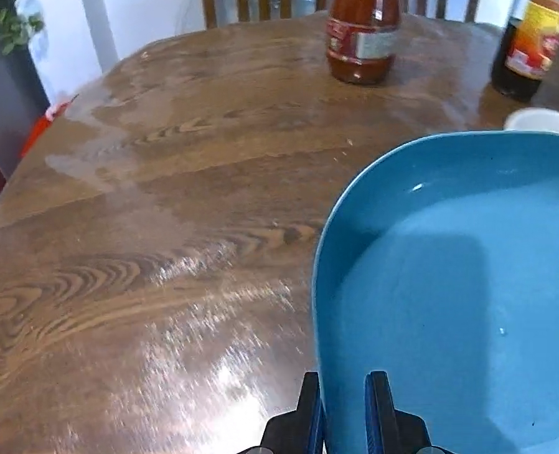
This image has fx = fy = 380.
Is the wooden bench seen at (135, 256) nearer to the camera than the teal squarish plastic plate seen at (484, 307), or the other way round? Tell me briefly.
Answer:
Going with the teal squarish plastic plate.
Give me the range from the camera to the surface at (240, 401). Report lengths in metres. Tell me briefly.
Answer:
Maybe 0.187 metres.
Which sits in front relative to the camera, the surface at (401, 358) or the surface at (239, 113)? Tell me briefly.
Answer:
The surface at (401, 358), I think.
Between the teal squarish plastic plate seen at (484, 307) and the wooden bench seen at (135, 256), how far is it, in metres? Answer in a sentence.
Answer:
I'd say 0.221 metres.
